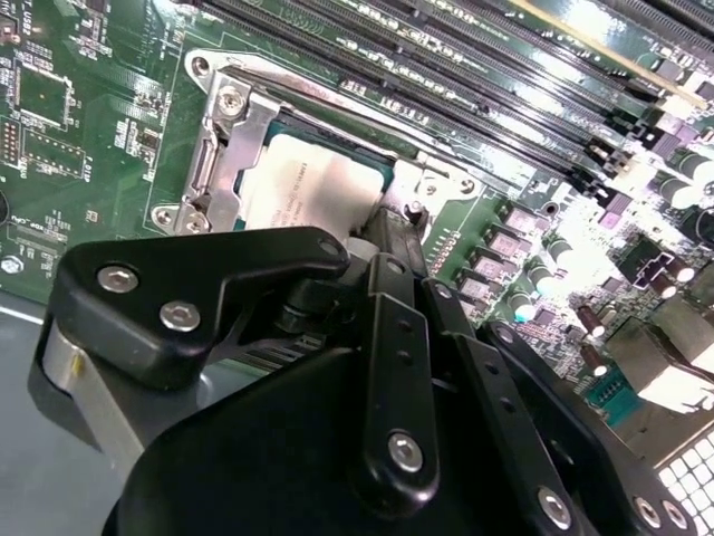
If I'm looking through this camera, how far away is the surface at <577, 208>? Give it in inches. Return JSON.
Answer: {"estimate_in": 6.2}
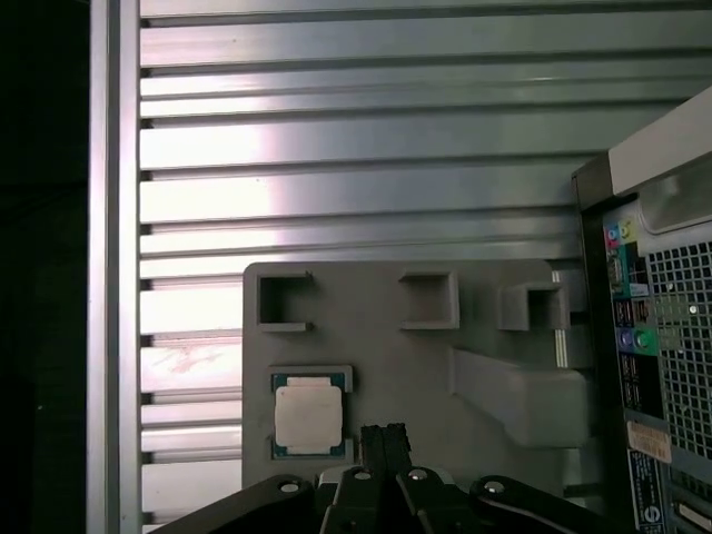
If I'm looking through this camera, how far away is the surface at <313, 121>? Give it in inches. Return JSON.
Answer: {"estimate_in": 12.8}
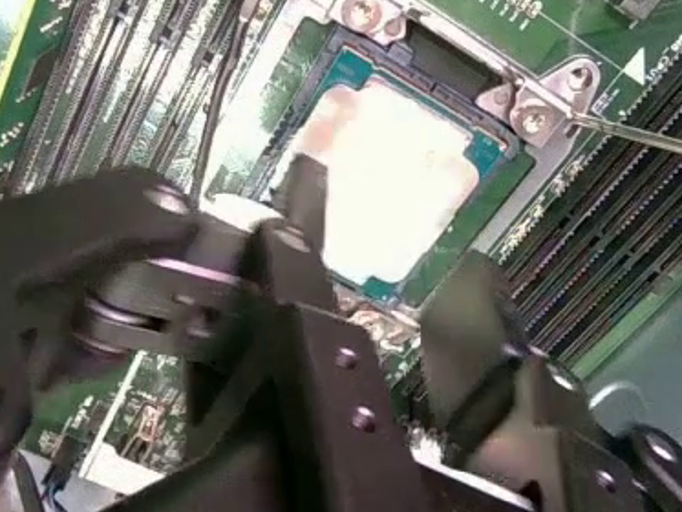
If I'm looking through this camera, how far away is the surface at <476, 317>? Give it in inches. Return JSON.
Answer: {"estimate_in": 5.8}
